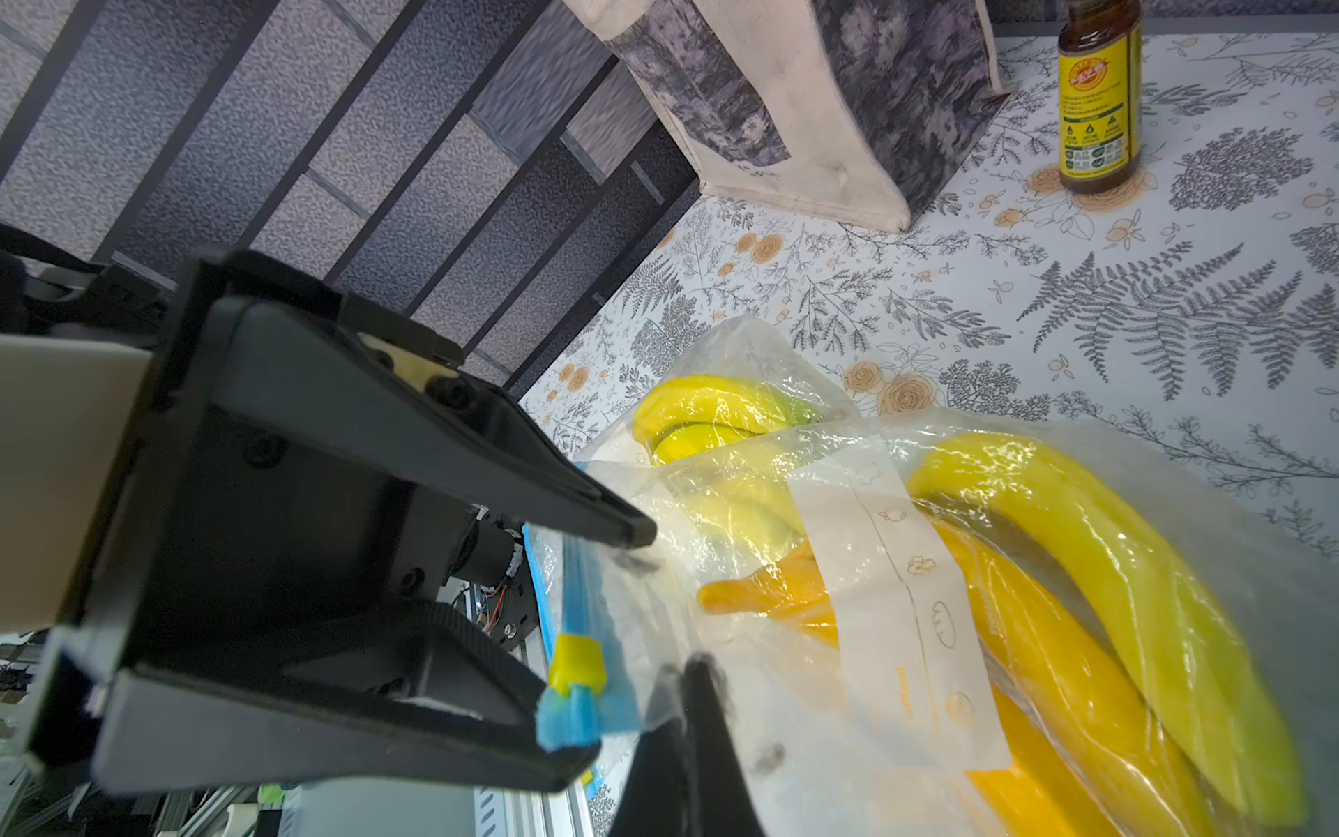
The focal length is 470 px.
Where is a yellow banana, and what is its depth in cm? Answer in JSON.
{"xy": [694, 399], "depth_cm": 36.4}
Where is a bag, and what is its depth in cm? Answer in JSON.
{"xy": [825, 106], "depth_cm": 38.4}
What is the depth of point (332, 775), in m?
0.085
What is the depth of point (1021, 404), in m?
0.307
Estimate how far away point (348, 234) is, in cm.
60.1
